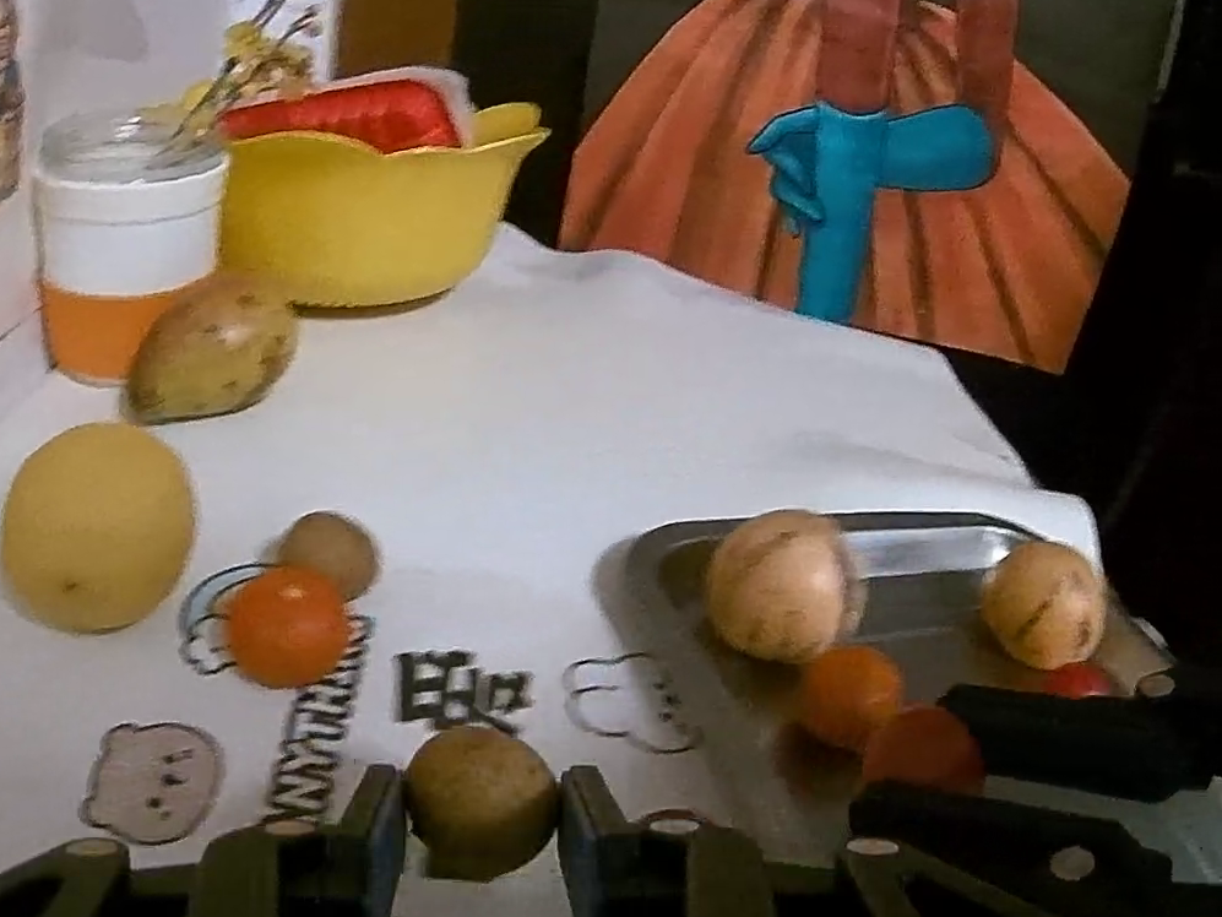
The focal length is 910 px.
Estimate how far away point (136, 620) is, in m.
0.25
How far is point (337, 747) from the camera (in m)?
0.22
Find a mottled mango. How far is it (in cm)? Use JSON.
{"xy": [212, 348], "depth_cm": 32.7}
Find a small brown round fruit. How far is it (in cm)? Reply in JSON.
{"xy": [482, 802], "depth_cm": 14.4}
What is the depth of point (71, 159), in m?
0.31
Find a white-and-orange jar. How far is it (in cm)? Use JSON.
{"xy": [132, 260], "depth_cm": 33.0}
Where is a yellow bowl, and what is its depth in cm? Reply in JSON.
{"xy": [369, 217], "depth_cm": 39.2}
